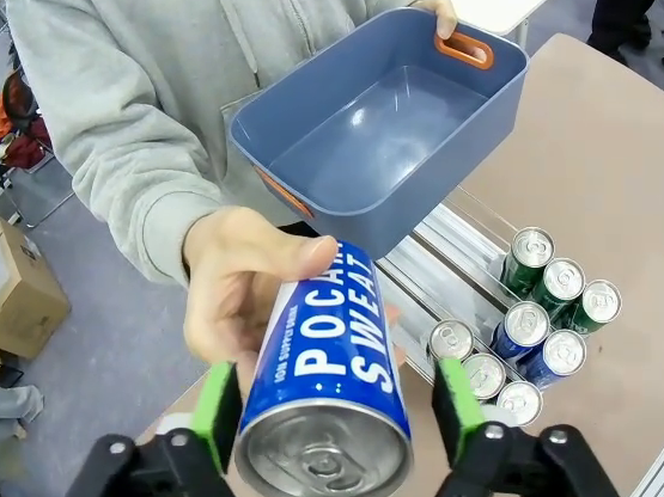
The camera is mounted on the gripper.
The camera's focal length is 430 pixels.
The spot at column 154, row 5 vs the blue can @ column 326, row 396: is the first one farther from the camera? Yes or no? Yes
Find the distance between the spot at column 588, row 4 and the camera. Approx. 2.035 m
What is the true 3D distance from the spot at column 336, row 298 to the spot at column 598, row 122? Approx. 0.735 m
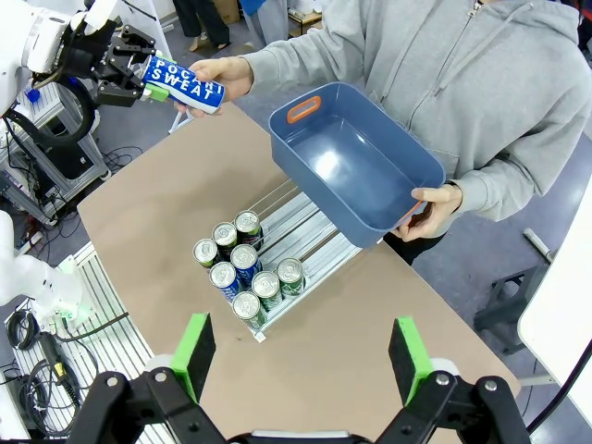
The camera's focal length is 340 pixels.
The dispenser lanes @ column 306, row 231 vs the spot at column 493, row 306: is the first one farther from the camera? Yes or no? No
Find the distance between the spot at column 245, row 66 and the camera. Approx. 0.532 m
What is the true 3D distance from the spot at column 450, row 123 to the dispenser lanes @ column 306, row 231? Approx. 0.415 m
